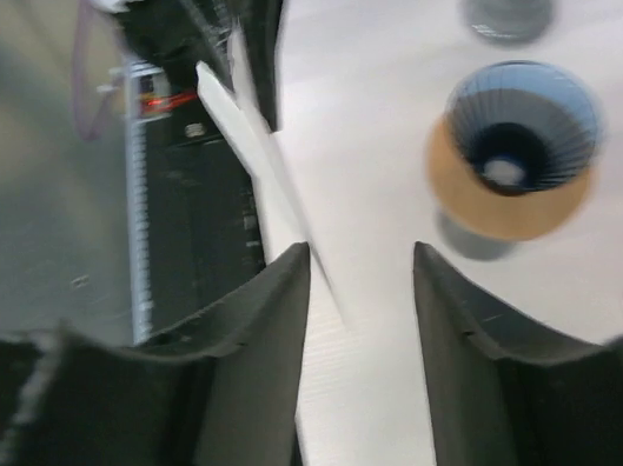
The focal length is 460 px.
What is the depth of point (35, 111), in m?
0.58
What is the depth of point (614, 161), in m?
0.47
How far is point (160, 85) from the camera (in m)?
0.56
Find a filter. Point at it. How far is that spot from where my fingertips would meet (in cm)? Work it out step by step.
Where the fingertips would meet: at (360, 251), depth: about 14.9 cm
Filter: at (515, 142), depth: about 34.9 cm
Ahead = object depth - fingertip depth = 34.9 - 14.9 = 20.0 cm
Right of the fingertips: about 11.6 cm
Down from the fingertips: about -6.0 cm
Distance = sqrt(ahead^2 + right^2 + down^2) = sqrt(20.0^2 + 11.6^2 + (-6.0)^2) = 23.9 cm
